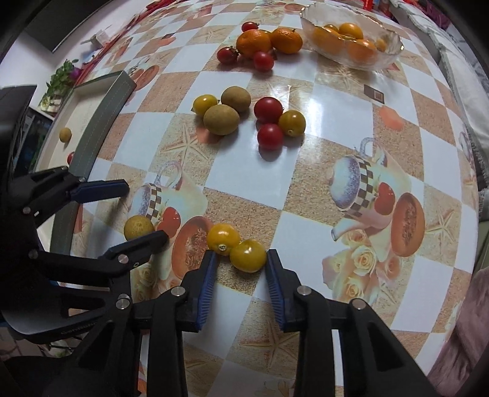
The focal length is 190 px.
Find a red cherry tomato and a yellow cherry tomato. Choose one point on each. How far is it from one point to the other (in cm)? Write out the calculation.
Red cherry tomato: at (269, 109), depth ≈ 12.7 cm
Yellow cherry tomato: at (223, 237), depth ≈ 11.4 cm
Offset across the image ≈ 9.8 cm
Depth offset = 12.7 − 11.4 = 1.3 cm
Straight-line distance = √(offset across the image² + depth offset²) = √(9.8² + 1.3²) = 9.9 cm
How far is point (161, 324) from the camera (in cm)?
5.2
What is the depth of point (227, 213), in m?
0.14
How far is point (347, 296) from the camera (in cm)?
11.0
